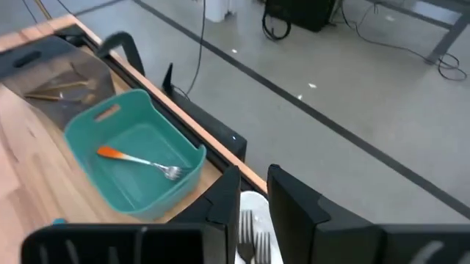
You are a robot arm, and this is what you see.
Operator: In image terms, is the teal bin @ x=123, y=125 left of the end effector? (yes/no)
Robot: yes
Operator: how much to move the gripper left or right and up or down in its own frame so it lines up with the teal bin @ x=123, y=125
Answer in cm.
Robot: 21.4 centimetres left, 8.4 centimetres down
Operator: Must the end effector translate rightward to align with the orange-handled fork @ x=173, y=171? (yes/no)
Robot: no
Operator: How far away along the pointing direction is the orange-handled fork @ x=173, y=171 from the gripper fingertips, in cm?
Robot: ~25.1 centimetres
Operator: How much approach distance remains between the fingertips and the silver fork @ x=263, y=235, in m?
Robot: ~0.174 metres
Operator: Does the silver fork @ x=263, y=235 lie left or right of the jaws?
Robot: right
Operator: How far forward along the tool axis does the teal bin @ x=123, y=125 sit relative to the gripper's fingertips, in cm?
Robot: ~31.8 centimetres
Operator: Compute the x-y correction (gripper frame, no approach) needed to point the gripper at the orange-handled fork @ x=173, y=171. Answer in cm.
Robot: 10.9 centimetres left, 14.4 centimetres down
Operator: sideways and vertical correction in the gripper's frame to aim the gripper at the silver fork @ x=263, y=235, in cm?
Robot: 3.3 centimetres right, 20.5 centimetres down
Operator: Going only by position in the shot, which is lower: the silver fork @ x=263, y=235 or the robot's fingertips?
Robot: the silver fork @ x=263, y=235
